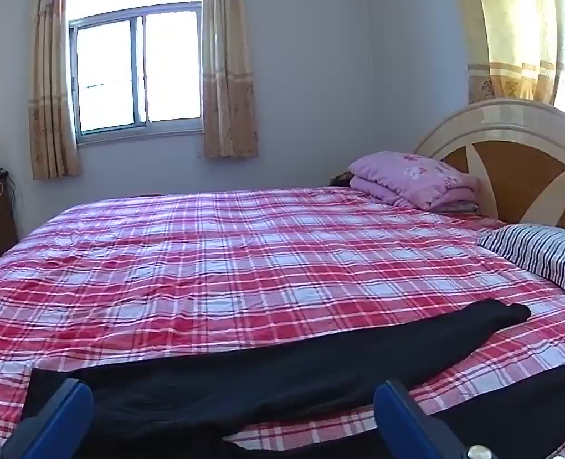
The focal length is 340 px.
farther of the point at (116, 158) and the red plaid bed at (218, 261): point at (116, 158)
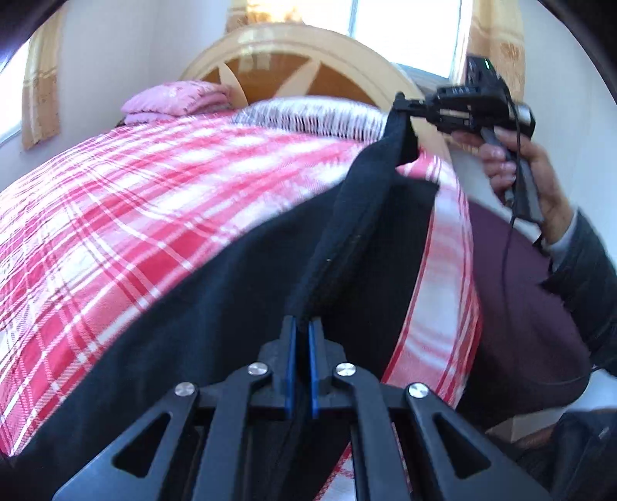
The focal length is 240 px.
farther of the red-and-white plaid bed at (115, 216) and the pants at (238, 293): red-and-white plaid bed
